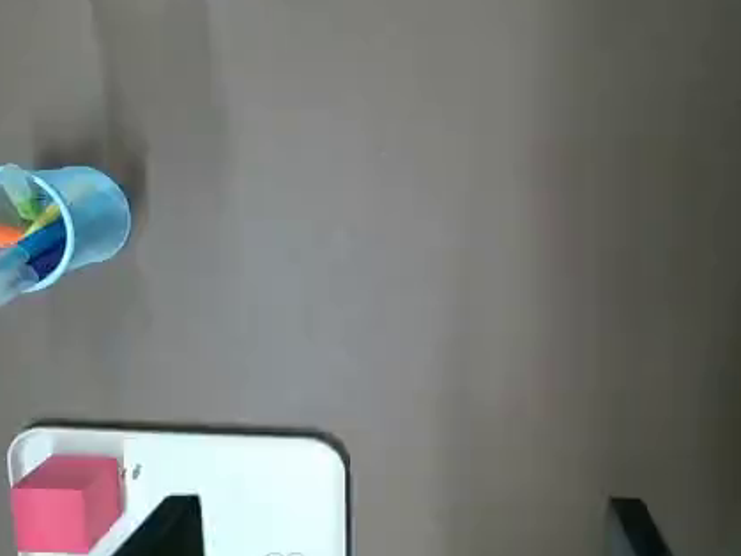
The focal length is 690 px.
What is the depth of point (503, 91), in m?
0.55
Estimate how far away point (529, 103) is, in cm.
55.4
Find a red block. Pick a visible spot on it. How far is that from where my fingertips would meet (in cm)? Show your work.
Where the fingertips would meet: pixel (408, 509), depth ≈ 15.6 cm
Red block: pixel (66, 505), depth ≈ 55.9 cm
Ahead = object depth − fingertip depth = 55.9 − 15.6 = 40.3 cm
Right of the fingertips ≈ -30.3 cm
Down from the fingertips ≈ 12.9 cm
Distance = √(ahead² + right² + down²) = √(40.3² + (-30.3)² + 12.9²) = 52.0 cm
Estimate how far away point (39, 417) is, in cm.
61.4
